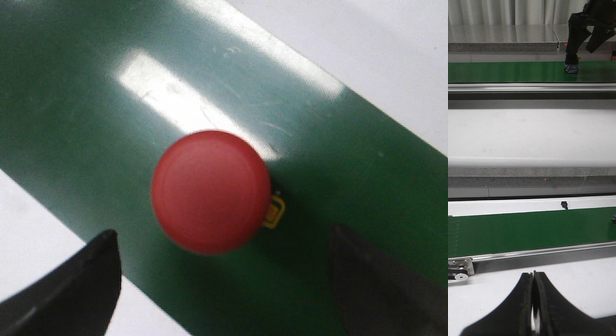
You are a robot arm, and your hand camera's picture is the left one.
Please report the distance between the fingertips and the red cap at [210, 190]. 23 millimeters.
